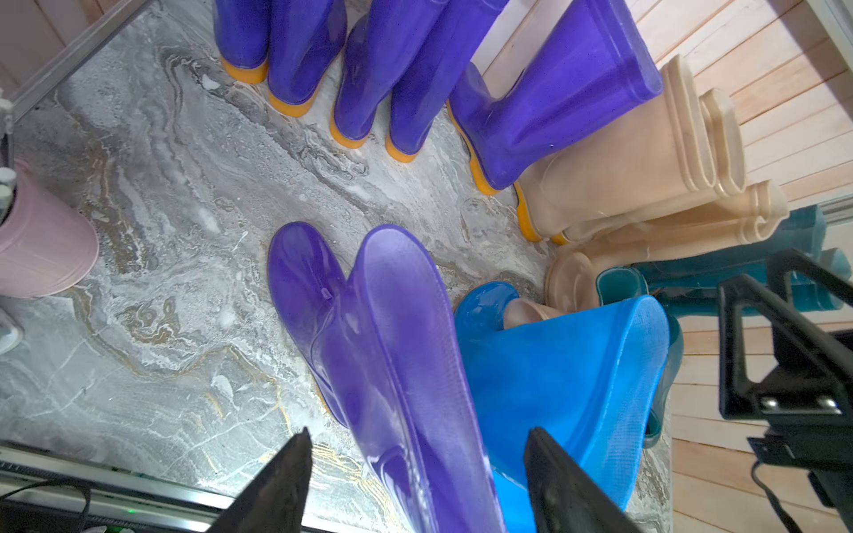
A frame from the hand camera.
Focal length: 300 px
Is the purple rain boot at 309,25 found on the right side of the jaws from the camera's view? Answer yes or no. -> no
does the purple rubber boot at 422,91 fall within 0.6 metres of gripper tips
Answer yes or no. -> yes
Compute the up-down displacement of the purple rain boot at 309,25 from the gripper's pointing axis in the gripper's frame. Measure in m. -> up by 0.161 metres
